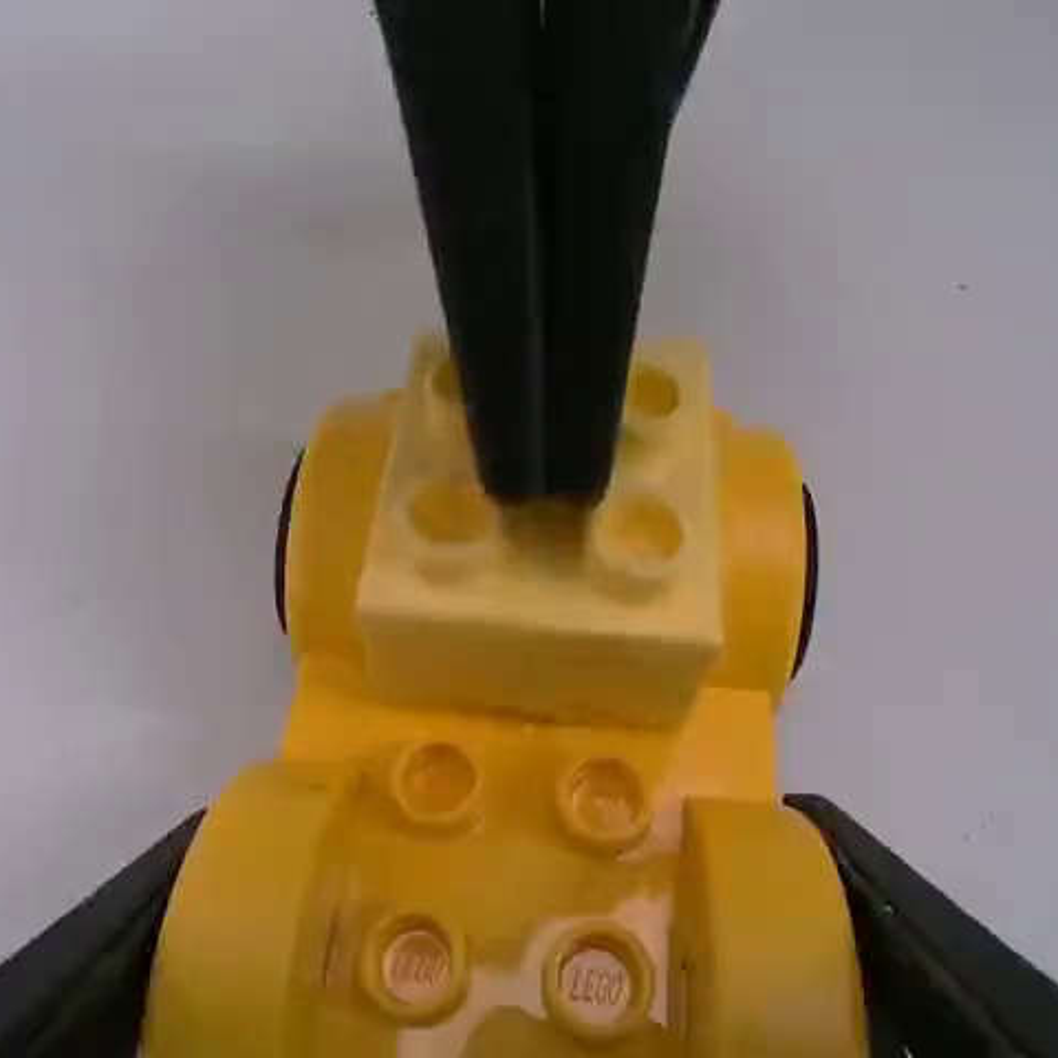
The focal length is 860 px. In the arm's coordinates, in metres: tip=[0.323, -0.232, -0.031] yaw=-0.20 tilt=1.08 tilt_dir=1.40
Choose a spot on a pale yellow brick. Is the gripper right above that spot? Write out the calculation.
Pale yellow brick: at (541, 651)
Spot straight below the gripper: (508, 849)
Gap right in the picture: about 0.004 m
Gap up in the picture: about 0.009 m
Picture right, in the arm's axes = (cos(yaw), sin(yaw)) = (cos(-0.20), sin(-0.20)) = (0.980, -0.199)
Picture up, in the arm's axes = (-sin(yaw), cos(yaw)) = (0.199, 0.980)
Move = gap right * picture right + gap up * picture up = 0.004 * (0.980, -0.199) + 0.009 * (0.199, 0.980) = (0.006, 0.008) m
Goal = tip + move = (0.323, -0.232) + (0.006, 0.008) = (0.329, -0.224) m
Length of the move = sqrt(0.006^2 + 0.008^2) = 0.010 m
Lined up (within 0.02 m)? 0.010 < 0.02, so yes
